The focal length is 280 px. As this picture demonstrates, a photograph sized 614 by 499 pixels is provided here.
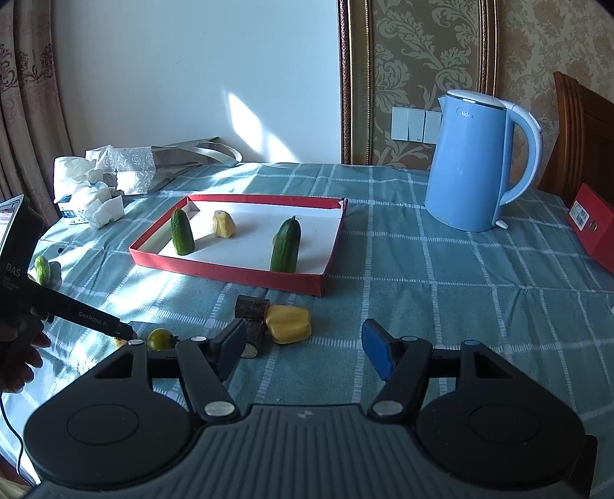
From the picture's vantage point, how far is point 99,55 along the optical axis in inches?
27.64

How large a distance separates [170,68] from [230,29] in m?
0.26

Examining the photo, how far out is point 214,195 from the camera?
20.57 inches

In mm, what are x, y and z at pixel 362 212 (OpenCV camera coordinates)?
(105, -77, 502)

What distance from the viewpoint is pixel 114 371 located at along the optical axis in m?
0.07

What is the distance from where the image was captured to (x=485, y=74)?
508 millimetres

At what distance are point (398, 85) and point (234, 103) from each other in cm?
49.4

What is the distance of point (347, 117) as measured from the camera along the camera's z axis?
668 mm

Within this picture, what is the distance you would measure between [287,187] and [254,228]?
0.554ft

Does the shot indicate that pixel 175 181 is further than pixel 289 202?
Yes

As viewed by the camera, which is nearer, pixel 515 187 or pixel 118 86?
pixel 515 187

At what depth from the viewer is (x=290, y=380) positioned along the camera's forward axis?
10.44 inches

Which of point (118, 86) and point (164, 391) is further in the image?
point (118, 86)

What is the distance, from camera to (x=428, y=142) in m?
0.67

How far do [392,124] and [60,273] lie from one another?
84.0cm

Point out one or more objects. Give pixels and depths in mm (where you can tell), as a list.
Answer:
- blue kettle (472, 165): 390 mm
- red box (591, 230)
- yellow pepper (288, 324): 295 mm

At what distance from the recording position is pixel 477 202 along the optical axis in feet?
1.36

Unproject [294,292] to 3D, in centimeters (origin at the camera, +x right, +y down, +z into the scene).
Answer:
(-1.2, 4.6, 35.8)
